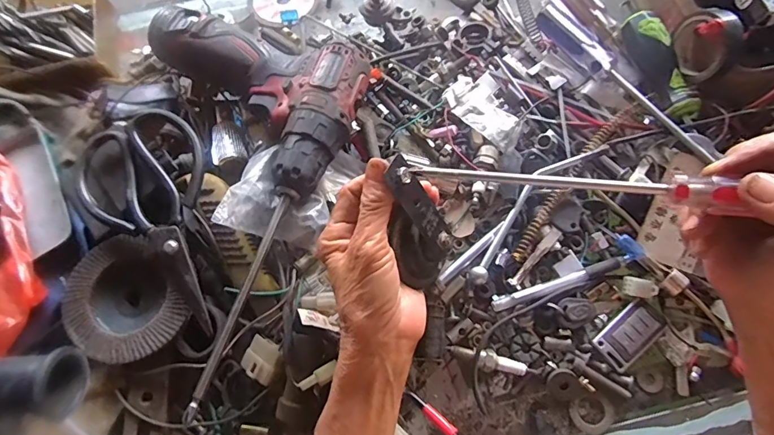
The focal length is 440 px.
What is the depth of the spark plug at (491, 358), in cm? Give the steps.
Edge pixels: (446, 347), (537, 373)
Actual size: about 7.5 cm
Size in pixels = sqrt((537 - 446)^2 + (373 - 347)^2) = 95 px
Depth = focal length * actual size / size in pixels = 440 * 7.5 / 95 = 34.7 cm
